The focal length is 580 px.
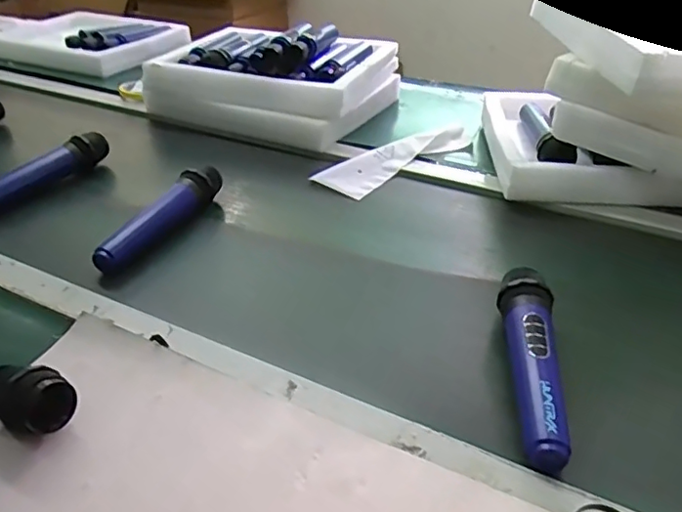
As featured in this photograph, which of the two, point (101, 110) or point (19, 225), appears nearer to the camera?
point (19, 225)

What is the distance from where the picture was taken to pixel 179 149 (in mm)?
1017

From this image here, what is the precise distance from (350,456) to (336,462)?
1.1 centimetres

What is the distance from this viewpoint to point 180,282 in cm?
66.3

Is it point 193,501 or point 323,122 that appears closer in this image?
point 193,501

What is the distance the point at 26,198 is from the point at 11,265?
6.91 inches

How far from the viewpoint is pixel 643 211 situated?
2.418 ft

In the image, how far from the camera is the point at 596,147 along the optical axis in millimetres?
712

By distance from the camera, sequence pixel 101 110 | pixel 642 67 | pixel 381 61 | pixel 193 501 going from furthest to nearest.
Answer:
pixel 101 110
pixel 381 61
pixel 642 67
pixel 193 501

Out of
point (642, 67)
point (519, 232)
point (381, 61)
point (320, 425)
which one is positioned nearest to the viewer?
point (320, 425)

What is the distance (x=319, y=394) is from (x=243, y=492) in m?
0.103

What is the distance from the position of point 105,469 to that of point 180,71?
2.110 feet

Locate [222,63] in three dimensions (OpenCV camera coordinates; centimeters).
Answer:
(-19.7, -32.0, 96.1)

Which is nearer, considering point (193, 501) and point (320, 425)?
point (193, 501)

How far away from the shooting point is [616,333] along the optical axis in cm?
60.2

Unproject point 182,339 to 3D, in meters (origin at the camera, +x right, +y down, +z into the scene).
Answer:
(-0.143, 0.075, 0.521)

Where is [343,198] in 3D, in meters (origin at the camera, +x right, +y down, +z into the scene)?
(0.003, -0.076, 0.771)

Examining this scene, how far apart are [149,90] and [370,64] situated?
360 millimetres

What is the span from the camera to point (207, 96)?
0.875 m

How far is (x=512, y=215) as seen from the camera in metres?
0.730

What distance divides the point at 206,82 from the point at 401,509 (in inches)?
26.65

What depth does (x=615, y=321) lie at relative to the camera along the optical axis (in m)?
0.611

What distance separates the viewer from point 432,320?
0.710m
